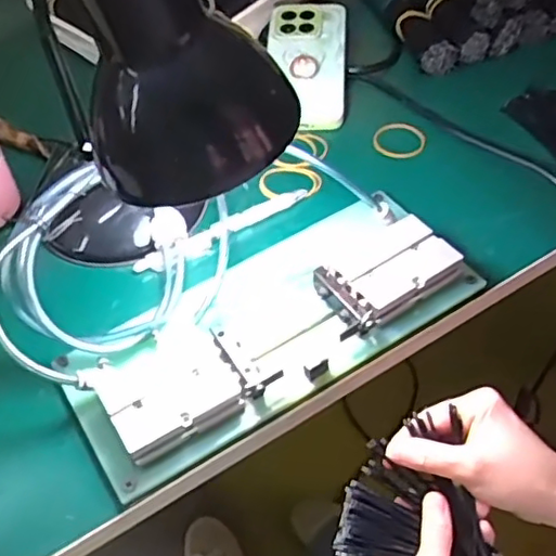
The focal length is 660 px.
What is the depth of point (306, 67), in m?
0.607
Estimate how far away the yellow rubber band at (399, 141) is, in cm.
57.3
